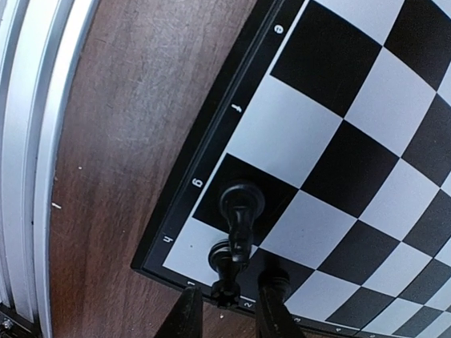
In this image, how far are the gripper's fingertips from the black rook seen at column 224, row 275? 1.1 centimeters
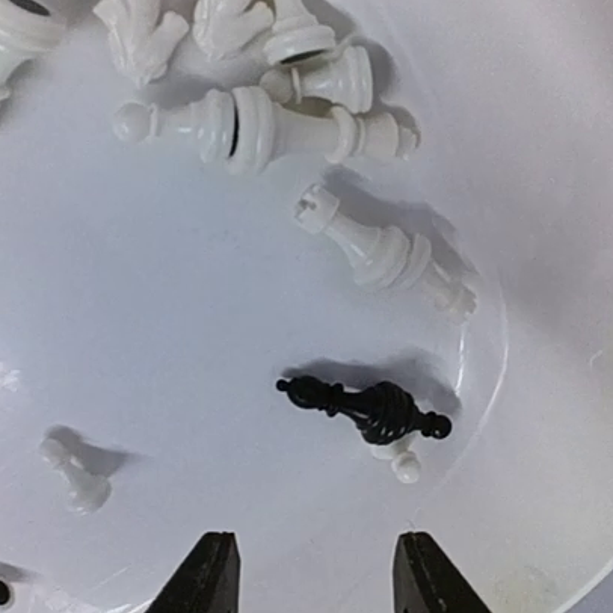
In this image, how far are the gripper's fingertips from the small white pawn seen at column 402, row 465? 8.5 centimeters
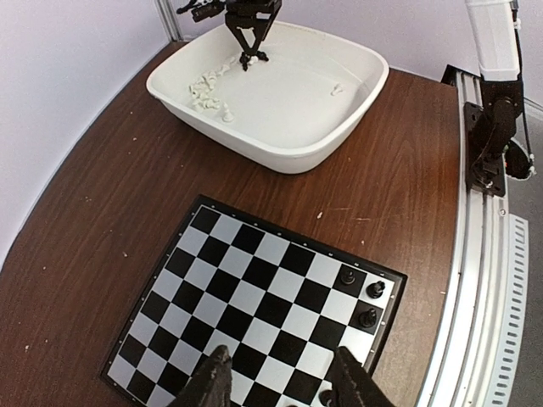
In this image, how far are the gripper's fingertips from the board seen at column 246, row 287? 22.0 centimeters
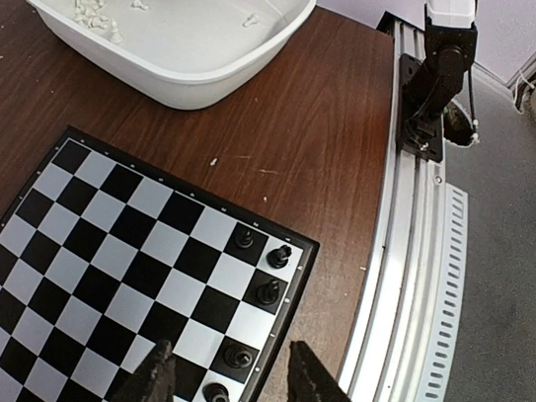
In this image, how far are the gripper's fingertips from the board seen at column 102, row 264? 20.1 centimeters
